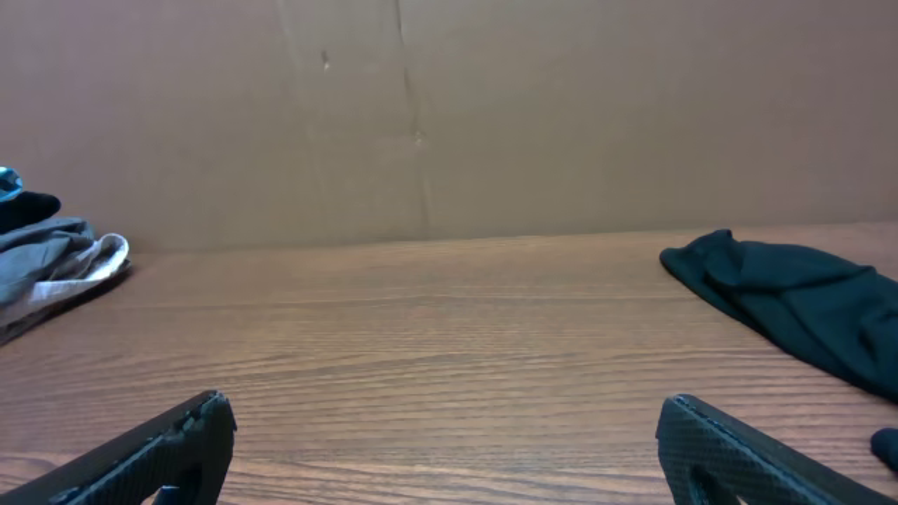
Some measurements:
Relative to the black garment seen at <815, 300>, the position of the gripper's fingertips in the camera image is lower.
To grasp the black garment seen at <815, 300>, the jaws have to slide right.
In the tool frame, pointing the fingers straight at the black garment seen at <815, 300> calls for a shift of 0.302m right and 0.119m down.
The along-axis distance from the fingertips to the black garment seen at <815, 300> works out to 0.249m.
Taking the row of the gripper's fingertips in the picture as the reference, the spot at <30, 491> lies below it.
